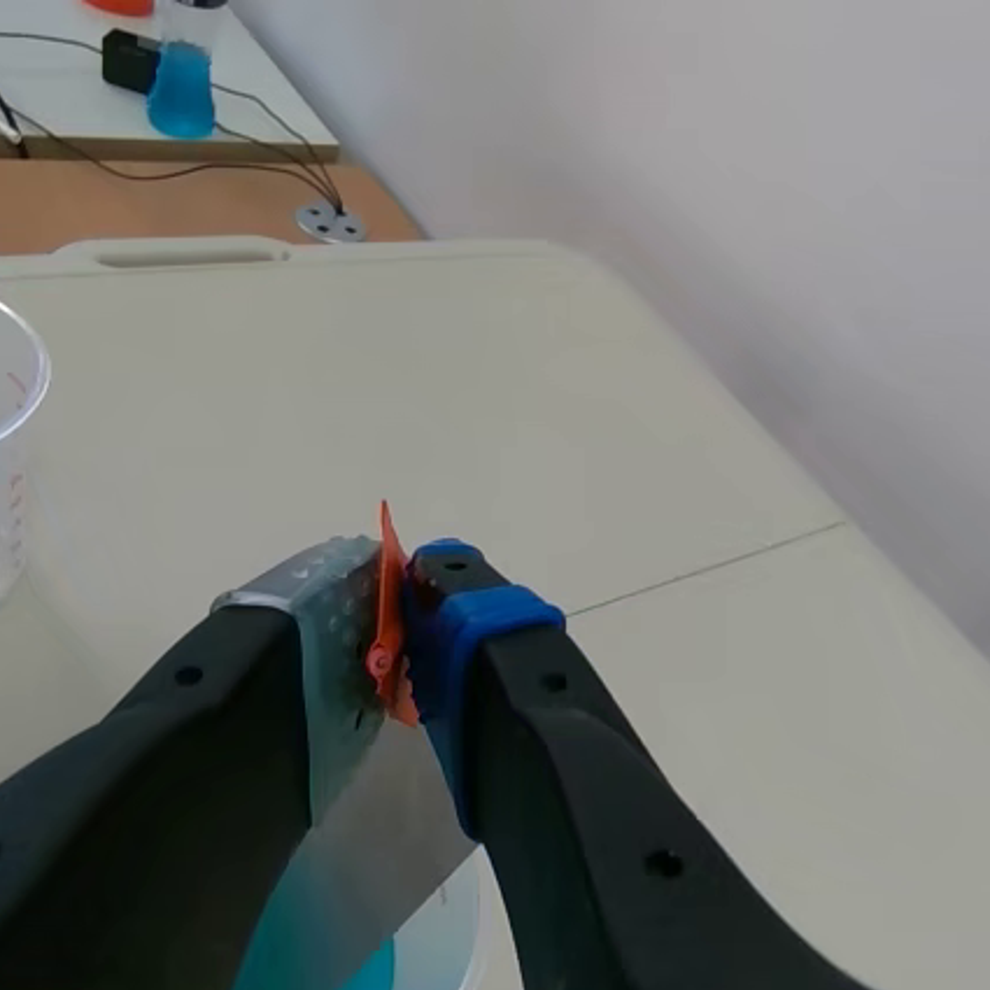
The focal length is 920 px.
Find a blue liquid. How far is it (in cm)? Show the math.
Location: (180, 103)
Edge pixels: (152, 90), (210, 90)
Apparent span = 210 - 152 = 58 px
True span ~ 5.8 cm
Depth = focal length * true span / apparent span = 920 * 5.8 / 58 = 92.0 cm
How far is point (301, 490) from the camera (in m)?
0.386
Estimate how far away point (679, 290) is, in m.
0.733
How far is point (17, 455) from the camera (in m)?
0.257
